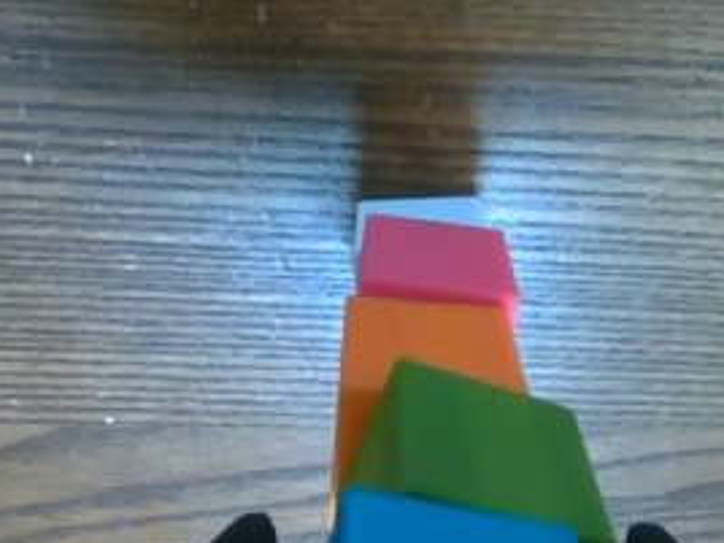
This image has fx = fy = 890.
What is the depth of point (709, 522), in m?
0.234
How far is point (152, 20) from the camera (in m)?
0.168
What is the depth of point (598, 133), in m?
0.183
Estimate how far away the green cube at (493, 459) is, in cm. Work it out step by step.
Actual size: about 2.8 cm
Endpoints: (376, 414), (603, 501)
Apparent size = sqrt((603 - 376)^2 + (501 - 414)^2) = 243 px
Depth = focal length * actual size / apparent size = 890 * 2.8 / 243 = 10.3 cm
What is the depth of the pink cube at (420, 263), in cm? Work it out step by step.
Actual size: about 2.6 cm
Endpoints: (362, 255), (514, 277)
Apparent size = sqrt((514 - 362)^2 + (277 - 255)^2) = 154 px
Depth = focal length * actual size / apparent size = 890 * 2.6 / 154 = 15.0 cm
